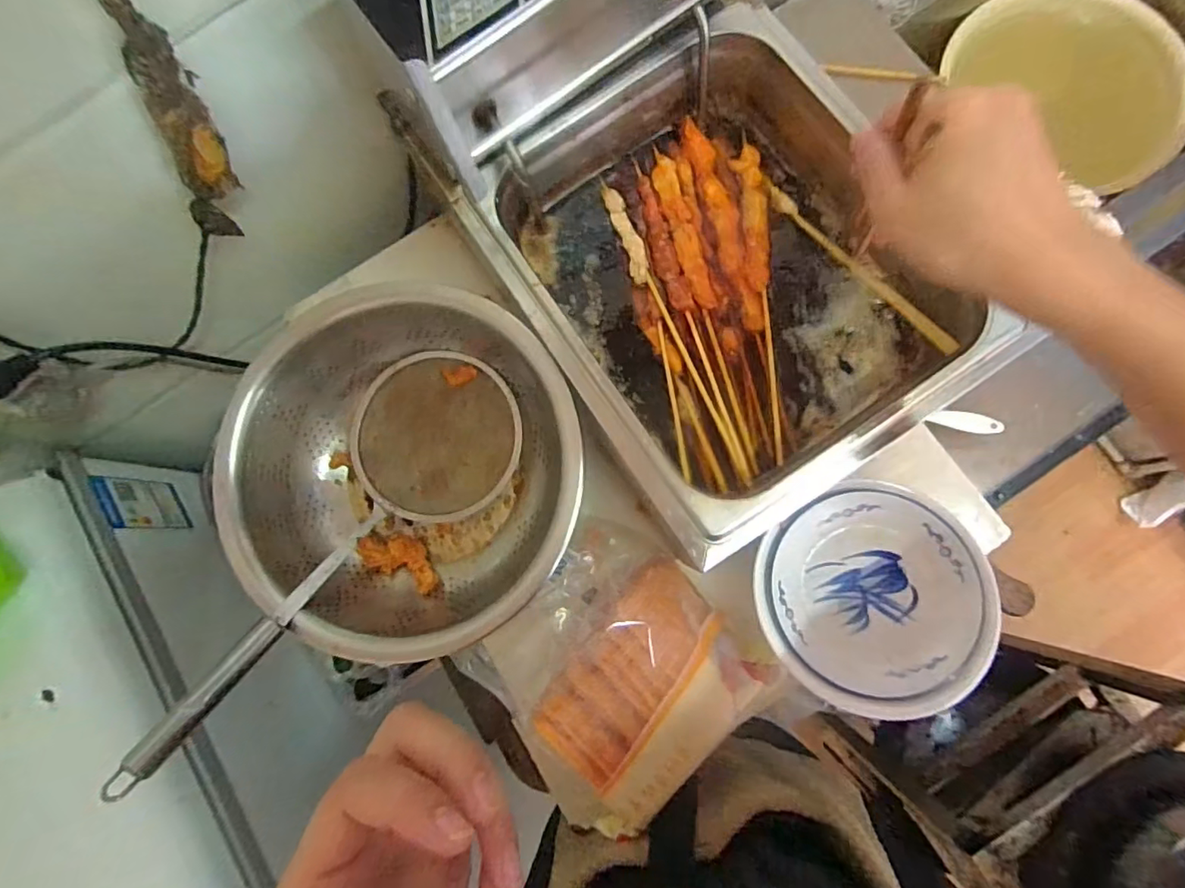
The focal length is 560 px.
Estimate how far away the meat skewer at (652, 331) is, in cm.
44.1
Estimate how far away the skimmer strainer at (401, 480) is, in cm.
41.2
